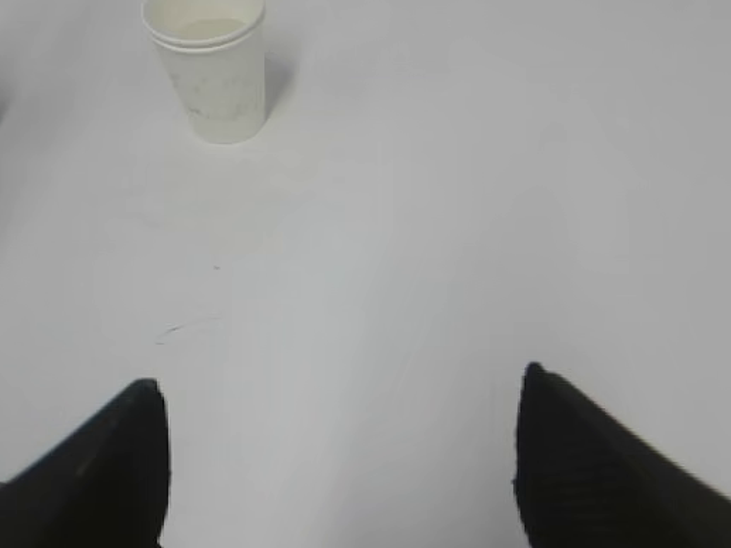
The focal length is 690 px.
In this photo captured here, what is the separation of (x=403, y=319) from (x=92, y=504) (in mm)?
311

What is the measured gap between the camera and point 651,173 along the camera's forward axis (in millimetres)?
452

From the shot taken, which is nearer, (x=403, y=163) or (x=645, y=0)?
(x=403, y=163)

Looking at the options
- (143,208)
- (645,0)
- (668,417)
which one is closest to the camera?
(668,417)

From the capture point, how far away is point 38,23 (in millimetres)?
551

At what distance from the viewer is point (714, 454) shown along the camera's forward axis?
34.5 cm

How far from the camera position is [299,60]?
521mm

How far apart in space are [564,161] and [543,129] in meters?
0.03

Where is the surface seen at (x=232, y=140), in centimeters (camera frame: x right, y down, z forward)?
(-9.0, -9.1, 47.0)

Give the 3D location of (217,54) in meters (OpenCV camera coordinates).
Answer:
(-0.087, -0.128, 0.404)

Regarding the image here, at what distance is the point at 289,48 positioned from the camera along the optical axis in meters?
0.53

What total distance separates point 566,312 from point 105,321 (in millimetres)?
260

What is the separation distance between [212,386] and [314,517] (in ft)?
0.29

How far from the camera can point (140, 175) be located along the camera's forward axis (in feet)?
1.50

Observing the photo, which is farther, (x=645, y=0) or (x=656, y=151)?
(x=645, y=0)

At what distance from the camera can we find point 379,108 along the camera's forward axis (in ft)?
1.61

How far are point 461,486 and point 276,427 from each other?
0.317 feet

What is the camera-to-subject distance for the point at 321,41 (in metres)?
0.53

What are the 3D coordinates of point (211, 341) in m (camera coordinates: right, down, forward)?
(-0.086, 0.037, 0.384)

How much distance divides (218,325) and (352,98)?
0.666ft

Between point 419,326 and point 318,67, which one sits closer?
point 419,326

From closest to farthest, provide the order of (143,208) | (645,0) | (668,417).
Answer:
1. (668,417)
2. (143,208)
3. (645,0)

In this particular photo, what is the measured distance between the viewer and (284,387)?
0.37m
